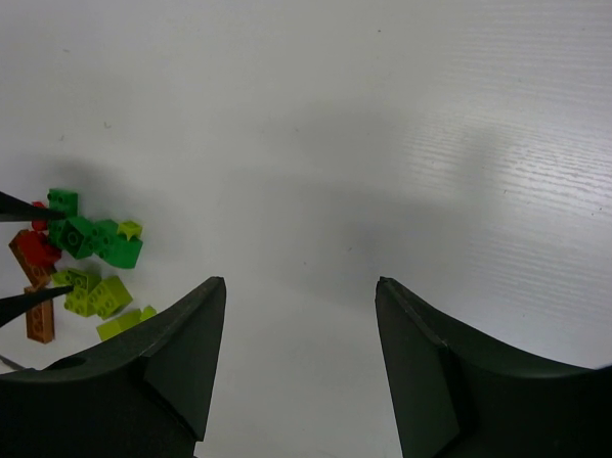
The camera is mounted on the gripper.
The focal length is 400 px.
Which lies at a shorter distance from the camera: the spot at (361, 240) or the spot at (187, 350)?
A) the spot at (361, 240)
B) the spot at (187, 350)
B) the spot at (187, 350)
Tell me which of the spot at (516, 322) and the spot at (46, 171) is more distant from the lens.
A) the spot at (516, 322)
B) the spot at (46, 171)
B) the spot at (46, 171)
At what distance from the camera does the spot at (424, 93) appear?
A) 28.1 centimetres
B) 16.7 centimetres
A) 28.1 centimetres
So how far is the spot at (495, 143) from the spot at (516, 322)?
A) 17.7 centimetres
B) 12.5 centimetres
B) 12.5 centimetres
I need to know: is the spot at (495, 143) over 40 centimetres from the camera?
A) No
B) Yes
A) No
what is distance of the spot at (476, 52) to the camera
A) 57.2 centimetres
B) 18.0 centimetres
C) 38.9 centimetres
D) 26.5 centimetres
D) 26.5 centimetres
